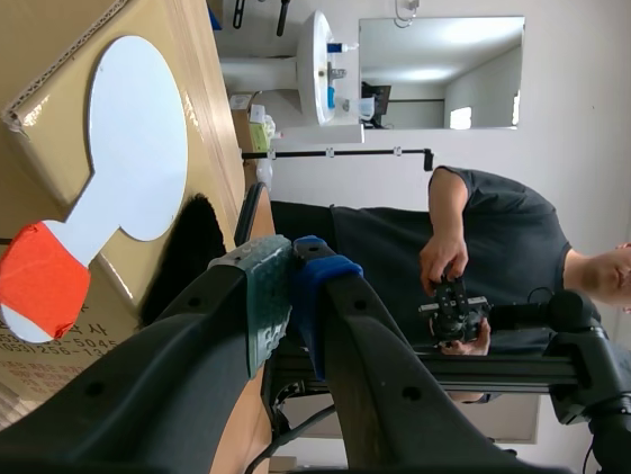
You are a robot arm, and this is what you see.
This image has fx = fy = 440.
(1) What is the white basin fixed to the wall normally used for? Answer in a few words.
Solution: Washing hands.
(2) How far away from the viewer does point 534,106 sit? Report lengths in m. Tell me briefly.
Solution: 2.57m, roughly.
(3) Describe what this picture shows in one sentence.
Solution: A sideways view from a robot gripper shows a cardboard box with a white, rounded flat object that has red material on one end, while a person in dark clothes holds a black device near a sink and a mirror.
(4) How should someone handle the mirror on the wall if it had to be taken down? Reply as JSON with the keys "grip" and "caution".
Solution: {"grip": "hold it firmly by opposite edges with both hands", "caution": "avoid knocking or dropping it, as it can shatter"}
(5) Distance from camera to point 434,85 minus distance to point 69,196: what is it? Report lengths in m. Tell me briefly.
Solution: by 2.72m
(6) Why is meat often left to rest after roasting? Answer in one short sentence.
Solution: Resting helps the meat keep its juices when it is cut.
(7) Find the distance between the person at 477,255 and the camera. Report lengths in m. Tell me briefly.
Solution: It's 1.04m away.
